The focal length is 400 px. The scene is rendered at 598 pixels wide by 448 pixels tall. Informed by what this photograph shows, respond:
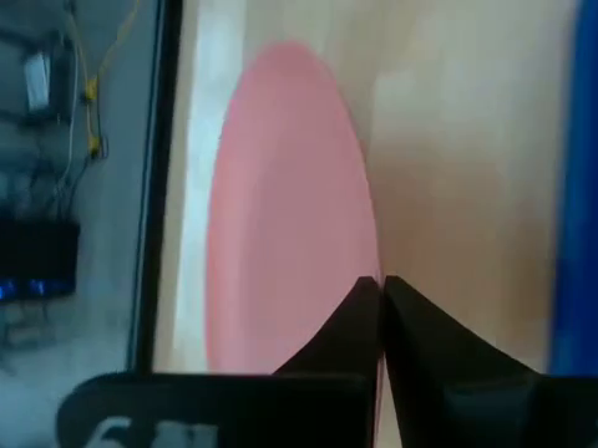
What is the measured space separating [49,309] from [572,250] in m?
3.639

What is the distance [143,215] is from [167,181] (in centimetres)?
4.4

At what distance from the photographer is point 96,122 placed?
2.860 m

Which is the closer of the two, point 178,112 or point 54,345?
point 178,112

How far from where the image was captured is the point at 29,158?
3.048 m

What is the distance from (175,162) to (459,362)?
0.413 metres

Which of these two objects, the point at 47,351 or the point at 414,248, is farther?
the point at 47,351

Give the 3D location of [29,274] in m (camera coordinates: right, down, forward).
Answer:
(-1.702, 0.322, 2.719)

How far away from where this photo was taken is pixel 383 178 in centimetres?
26.3

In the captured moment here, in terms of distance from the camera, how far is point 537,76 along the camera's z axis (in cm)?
20.2

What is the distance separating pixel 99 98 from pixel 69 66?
0.499m

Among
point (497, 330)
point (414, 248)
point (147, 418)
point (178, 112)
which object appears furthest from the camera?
point (178, 112)

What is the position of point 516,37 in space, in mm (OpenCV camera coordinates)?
(120, -103, 211)

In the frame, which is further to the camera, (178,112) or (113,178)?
(113,178)

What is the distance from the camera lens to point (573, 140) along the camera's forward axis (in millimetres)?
189

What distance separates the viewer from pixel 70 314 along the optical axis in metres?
2.922

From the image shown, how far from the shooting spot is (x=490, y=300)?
21.1cm

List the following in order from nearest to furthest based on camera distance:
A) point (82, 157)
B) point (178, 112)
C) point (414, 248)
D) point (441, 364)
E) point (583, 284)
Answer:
point (441, 364) < point (583, 284) < point (414, 248) < point (178, 112) < point (82, 157)

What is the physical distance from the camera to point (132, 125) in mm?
2544

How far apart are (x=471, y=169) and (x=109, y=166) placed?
2.824 meters

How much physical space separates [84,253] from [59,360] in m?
0.821

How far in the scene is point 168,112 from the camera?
1.461ft

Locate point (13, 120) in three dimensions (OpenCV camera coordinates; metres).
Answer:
(-2.013, -0.736, 3.058)
